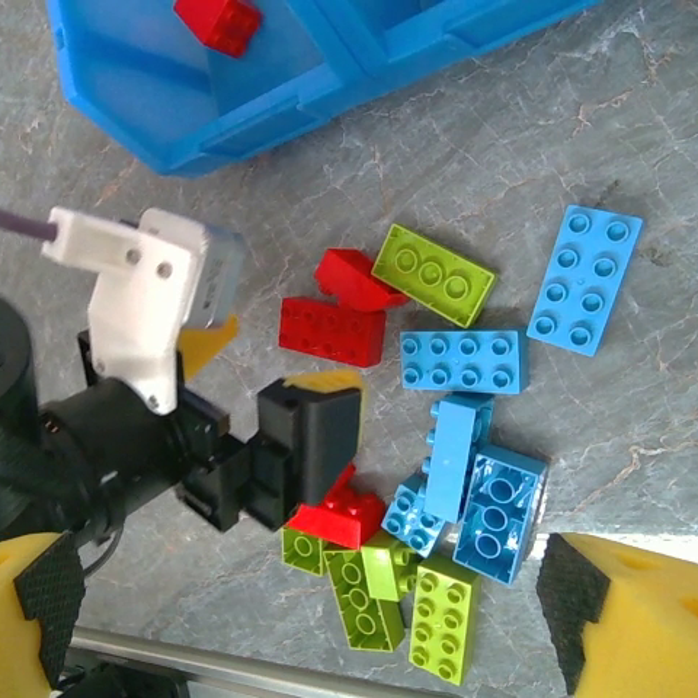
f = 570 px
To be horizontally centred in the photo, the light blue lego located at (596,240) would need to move left.
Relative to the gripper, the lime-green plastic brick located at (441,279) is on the right.
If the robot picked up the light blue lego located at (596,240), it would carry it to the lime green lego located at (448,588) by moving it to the left in the frame.
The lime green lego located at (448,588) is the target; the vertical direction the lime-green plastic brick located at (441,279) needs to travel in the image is down.
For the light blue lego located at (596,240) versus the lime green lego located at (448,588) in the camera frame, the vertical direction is up.
